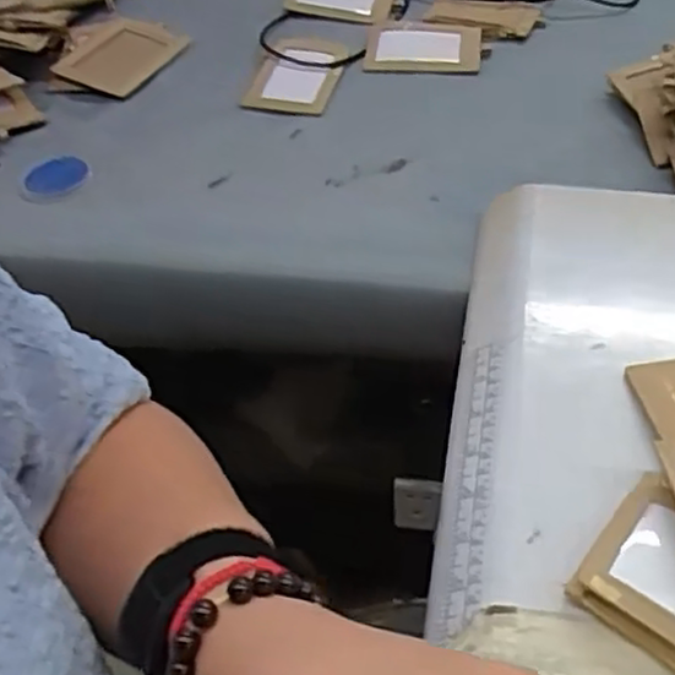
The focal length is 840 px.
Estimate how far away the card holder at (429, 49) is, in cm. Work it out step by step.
Endpoints: (366, 46), (481, 49)
Physical span ~ 11.0 cm
Apparent span = sqrt((481 - 366)**2 + (49 - 46)**2) = 115 px
Depth = focal length * physical span / apparent span = 840 * 11.0 / 115 = 80.3 cm
